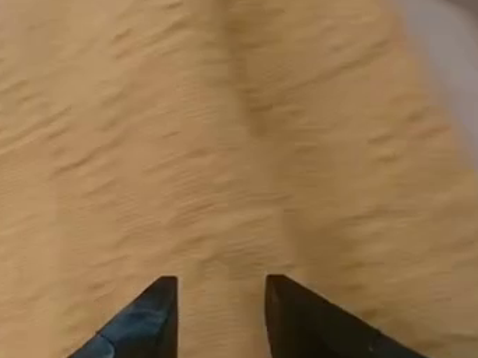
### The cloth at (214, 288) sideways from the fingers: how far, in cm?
0.1 centimeters left

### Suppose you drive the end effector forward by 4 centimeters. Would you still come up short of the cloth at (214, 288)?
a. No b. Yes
a

